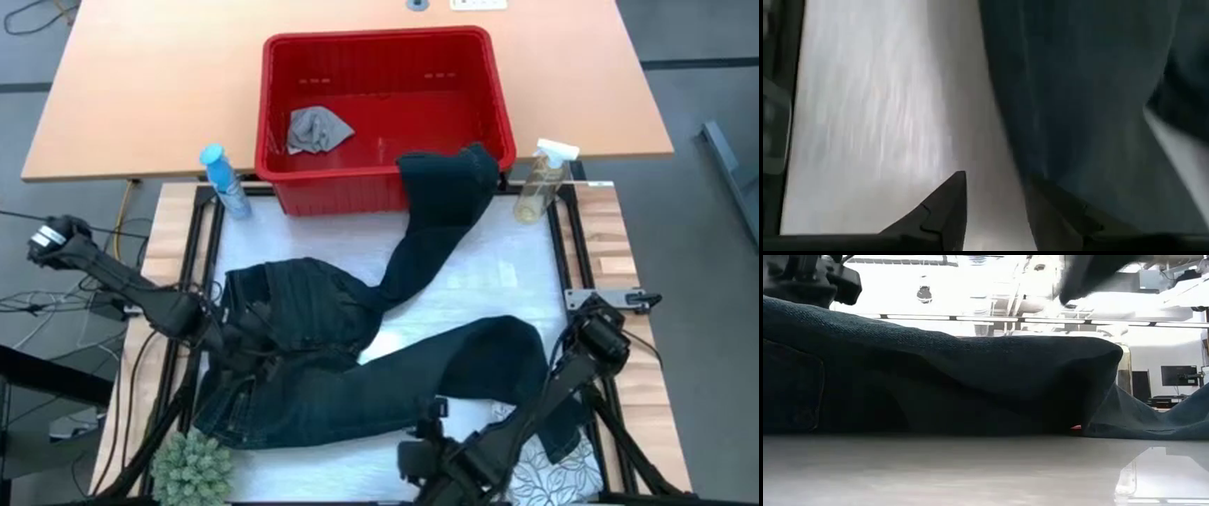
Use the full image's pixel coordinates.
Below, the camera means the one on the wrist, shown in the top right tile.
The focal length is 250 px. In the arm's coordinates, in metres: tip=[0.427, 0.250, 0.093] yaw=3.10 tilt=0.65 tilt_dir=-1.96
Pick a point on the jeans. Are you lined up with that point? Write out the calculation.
Jeans: at (1085, 101)
Spot straight below the gripper: (956, 191)
Offset right in the image ≈ 0.075 m
Offset up in the image ≈ 0.057 m
Image right, in the arm's axes = (cos(yaw), sin(yaw)) = (cos(3.10), sin(3.10)) = (-0.999, 0.042)
Image up, in the arm's axes = (-sin(yaw), cos(yaw)) = (-0.042, -0.999)
Move = offset right * image right + offset up * image up = 0.075 * (-0.999, 0.042) + 0.057 * (-0.042, -0.999) = (-0.077, -0.054) m
Goal = tip + move = (0.427, 0.250) + (-0.077, -0.054) = (0.350, 0.196) m
Length of the move = sqrt((-0.077)^2 + (-0.054)^2) = 0.094 m
Lined up (within 0.02 m)? 0.094 >= 0.02, so no
